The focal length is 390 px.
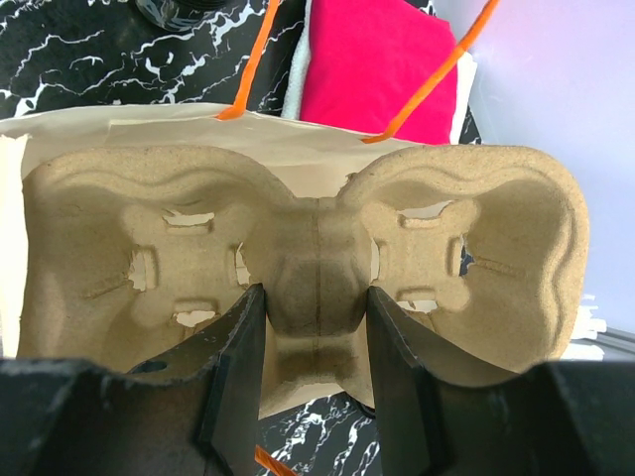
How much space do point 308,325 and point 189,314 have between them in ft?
0.206

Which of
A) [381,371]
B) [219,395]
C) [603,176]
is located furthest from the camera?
[603,176]

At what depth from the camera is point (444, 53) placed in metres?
0.503

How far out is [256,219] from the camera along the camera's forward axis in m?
0.150

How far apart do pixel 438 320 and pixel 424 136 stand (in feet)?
1.184

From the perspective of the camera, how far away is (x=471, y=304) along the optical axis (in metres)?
0.187

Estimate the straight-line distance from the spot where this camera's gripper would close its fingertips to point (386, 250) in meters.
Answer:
0.046

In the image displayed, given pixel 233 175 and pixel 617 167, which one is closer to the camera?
pixel 233 175

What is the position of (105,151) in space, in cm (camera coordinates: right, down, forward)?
(-6.8, -2.9, 12.2)

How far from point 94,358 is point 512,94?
608 millimetres

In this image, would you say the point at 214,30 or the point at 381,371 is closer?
the point at 381,371

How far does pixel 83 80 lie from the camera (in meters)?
0.340

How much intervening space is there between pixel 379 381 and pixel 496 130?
2.023ft

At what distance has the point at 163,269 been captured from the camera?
167mm

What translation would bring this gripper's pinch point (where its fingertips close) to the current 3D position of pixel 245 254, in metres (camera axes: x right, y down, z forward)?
(-0.031, -0.014, 0.017)

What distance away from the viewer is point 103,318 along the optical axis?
151mm

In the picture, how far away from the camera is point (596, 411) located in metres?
0.031

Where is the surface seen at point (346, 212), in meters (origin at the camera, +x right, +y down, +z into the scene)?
(0.009, -0.010, 0.134)

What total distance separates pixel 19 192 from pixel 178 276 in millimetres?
66

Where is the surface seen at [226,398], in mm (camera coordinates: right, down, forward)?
(-18, 30, 74)

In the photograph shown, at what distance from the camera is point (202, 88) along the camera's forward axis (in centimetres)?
39.6

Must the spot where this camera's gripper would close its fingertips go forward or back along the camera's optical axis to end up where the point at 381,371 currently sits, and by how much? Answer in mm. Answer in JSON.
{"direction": "back", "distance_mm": 48}

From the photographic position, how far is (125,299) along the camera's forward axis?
16.2 cm

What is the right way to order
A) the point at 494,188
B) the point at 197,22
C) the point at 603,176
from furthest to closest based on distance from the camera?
the point at 603,176 → the point at 197,22 → the point at 494,188

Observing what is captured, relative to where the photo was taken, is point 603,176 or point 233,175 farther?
point 603,176

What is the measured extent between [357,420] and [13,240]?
0.536 m

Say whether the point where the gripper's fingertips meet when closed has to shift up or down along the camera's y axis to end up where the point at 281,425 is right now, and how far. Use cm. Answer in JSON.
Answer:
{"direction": "down", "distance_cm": 21.5}
